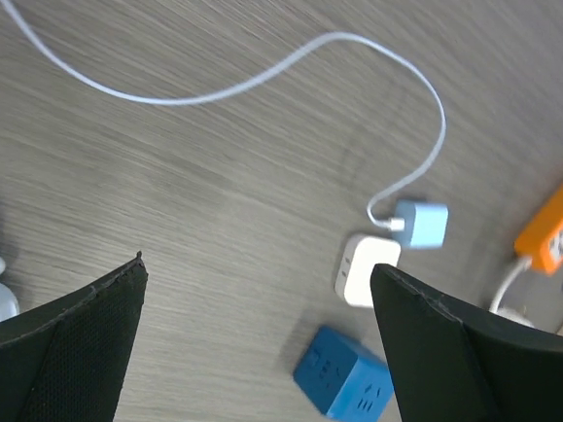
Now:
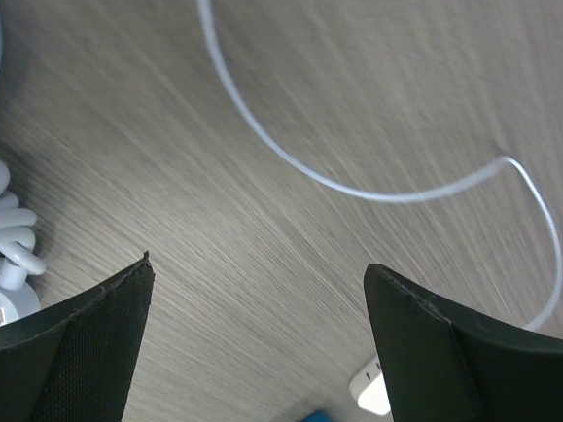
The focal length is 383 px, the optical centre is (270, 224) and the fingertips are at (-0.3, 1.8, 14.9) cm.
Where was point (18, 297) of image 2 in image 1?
out of view
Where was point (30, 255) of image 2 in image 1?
out of view
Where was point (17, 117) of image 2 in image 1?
out of view
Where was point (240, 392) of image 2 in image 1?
[235, 330]
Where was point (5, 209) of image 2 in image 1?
out of view
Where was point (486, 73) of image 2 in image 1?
out of view
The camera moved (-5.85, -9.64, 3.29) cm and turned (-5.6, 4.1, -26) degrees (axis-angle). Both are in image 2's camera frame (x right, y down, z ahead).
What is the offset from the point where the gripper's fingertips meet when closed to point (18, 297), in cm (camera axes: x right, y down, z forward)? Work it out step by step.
In image 1: out of view, so can't triangulate
Depth ≈ 17.9 cm
Right of the camera = (x - centre x) · depth / focal length = (18 - 270) · 17.9 / 383 = -11.8 cm
Down from the camera = (y - centre y) · depth / focal length = (297 - 224) · 17.9 / 383 = 3.4 cm
Offset = (right, down, depth) - fingertips = (-11.8, 3.4, 17.9) - (-0.3, 1.8, 14.9) = (-11.5, 1.6, 3.0) cm
Is that point where the fingertips would close? no
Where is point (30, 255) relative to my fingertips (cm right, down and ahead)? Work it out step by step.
In image 1: out of view, so can't triangulate
Depth ≈ 17.1 cm
Right of the camera = (x - centre x) · depth / focal length = (30 - 270) · 17.1 / 383 = -10.7 cm
Down from the camera = (y - centre y) · depth / focal length = (255 - 224) · 17.1 / 383 = 1.4 cm
Offset = (right, down, depth) - fingertips = (-10.7, 1.4, 17.1) - (-0.3, 1.8, 14.9) = (-10.4, -0.4, 2.2) cm
Is that point where the fingertips would close? no
